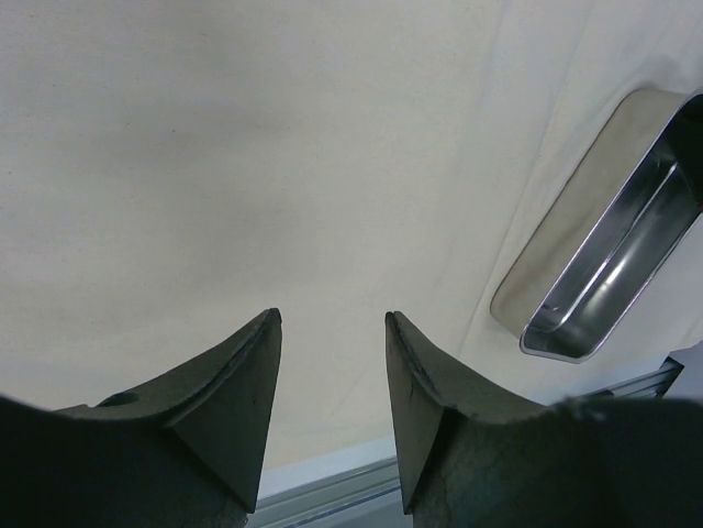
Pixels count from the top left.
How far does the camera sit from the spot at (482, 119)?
It's about 27.6 cm away.

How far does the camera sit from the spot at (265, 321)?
Its depth is about 12.7 cm.

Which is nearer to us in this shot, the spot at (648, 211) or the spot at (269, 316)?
The spot at (269, 316), I think.

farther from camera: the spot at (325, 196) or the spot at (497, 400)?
The spot at (325, 196) is further.

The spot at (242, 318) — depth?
Estimated at 26.5 cm.

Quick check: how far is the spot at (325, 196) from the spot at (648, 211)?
That's roughly 35.5 cm.

